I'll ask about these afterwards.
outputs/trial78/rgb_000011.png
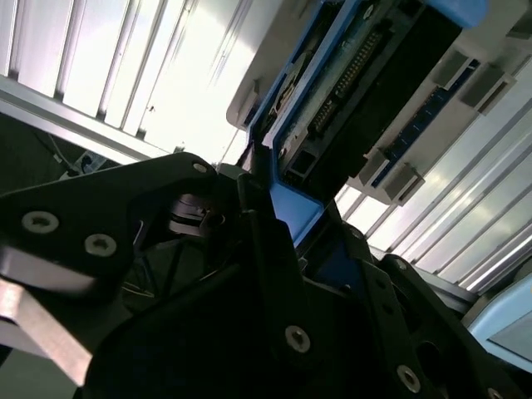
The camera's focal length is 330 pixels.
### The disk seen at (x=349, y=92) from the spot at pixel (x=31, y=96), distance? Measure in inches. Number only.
12.5

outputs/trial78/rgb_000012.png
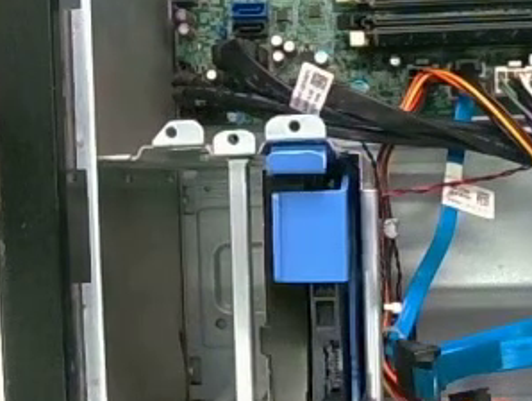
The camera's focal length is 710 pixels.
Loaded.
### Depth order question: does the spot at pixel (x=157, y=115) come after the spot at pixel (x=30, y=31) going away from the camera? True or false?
true

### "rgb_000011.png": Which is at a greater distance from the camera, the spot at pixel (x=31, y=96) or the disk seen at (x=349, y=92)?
spot at pixel (x=31, y=96)

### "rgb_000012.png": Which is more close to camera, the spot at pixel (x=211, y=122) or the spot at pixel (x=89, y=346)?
spot at pixel (x=89, y=346)

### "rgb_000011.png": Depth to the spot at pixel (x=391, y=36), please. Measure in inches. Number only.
4.0

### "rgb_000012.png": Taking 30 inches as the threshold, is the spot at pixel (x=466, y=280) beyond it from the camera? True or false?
false

